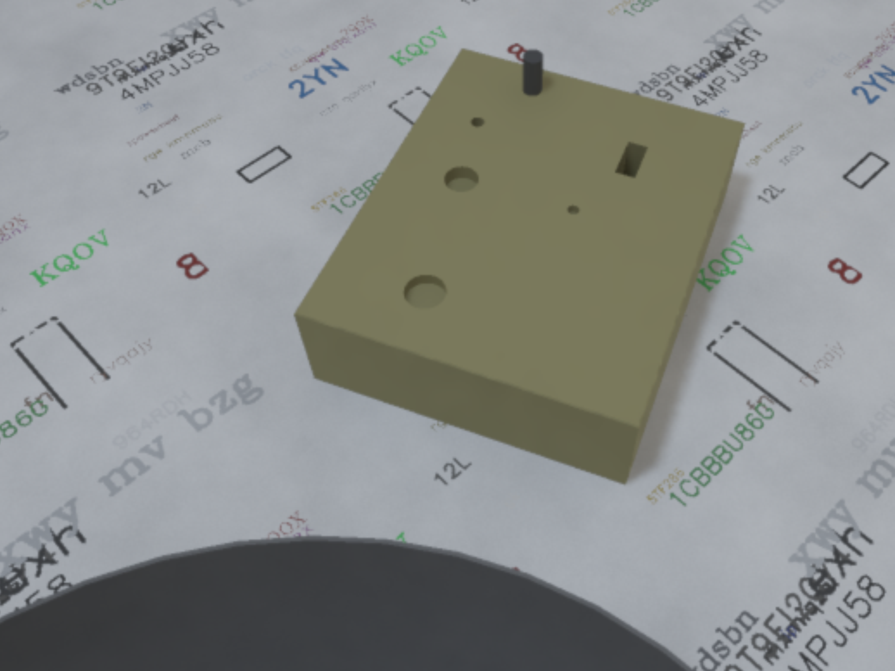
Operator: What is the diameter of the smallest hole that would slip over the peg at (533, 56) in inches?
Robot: 0.3 inches
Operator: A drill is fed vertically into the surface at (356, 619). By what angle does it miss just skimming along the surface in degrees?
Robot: 14 deg
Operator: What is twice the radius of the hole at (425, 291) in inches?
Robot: 0.6 inches
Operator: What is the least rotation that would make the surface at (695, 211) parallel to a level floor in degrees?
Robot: 0 deg
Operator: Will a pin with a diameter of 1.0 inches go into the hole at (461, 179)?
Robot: no
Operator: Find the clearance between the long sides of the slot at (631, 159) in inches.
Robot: 0.3 inches
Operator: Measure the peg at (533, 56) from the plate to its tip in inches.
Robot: 0.6 inches
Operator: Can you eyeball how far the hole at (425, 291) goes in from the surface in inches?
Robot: 0.2 inches
